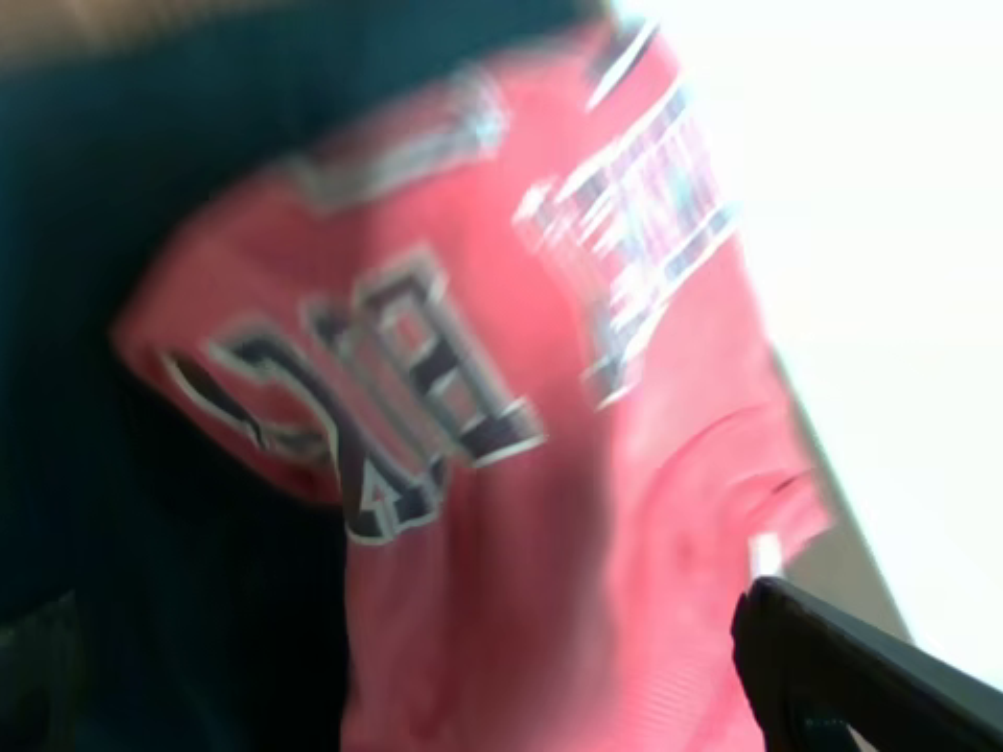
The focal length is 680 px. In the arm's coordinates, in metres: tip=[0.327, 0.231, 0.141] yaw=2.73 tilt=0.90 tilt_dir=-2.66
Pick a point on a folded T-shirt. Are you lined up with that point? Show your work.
Folded T-shirt: at (535, 418)
Where the gripper would land if lowered straight down: (380, 612)
Offset right in the picture ≈ 0.040 m
Offset up in the picture ≈ 0.034 m
Picture right, in the arm's axes = (cos(yaw), sin(yaw)) = (cos(2.73), sin(2.73)) = (-0.916, 0.400)
Picture up, in the arm's axes = (-sin(yaw), cos(yaw)) = (-0.400, -0.916)
Move = offset right · picture right + offset up · picture up = 0.040 · (-0.916, 0.400) + 0.034 · (-0.400, -0.916) = (-0.050, -0.015) m
Target = tip + move = (0.327, 0.231) + (-0.050, -0.015) = (0.277, 0.216) m
Distance to move = √((-0.050)² + (-0.015)²) = 0.052 m
Lined up (within 0.02 m)? 0.052 ≥ 0.02, so no
